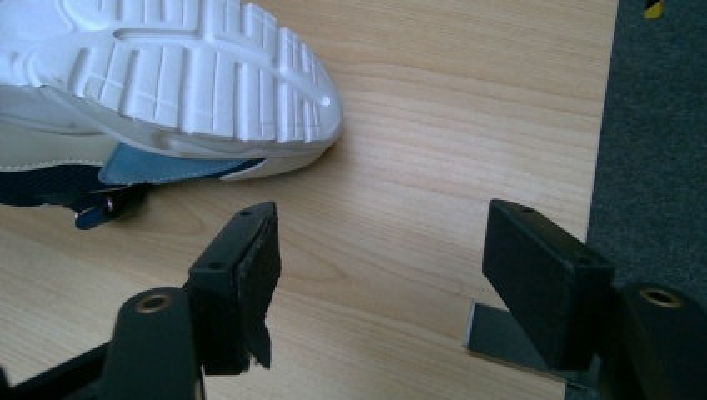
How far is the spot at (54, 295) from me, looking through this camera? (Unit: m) 0.187
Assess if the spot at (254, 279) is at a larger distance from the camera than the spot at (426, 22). no
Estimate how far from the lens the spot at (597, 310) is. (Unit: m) 0.069
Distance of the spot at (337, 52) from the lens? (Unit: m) 0.228
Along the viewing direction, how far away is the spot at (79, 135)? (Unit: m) 0.141
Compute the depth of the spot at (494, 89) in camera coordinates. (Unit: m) 0.205
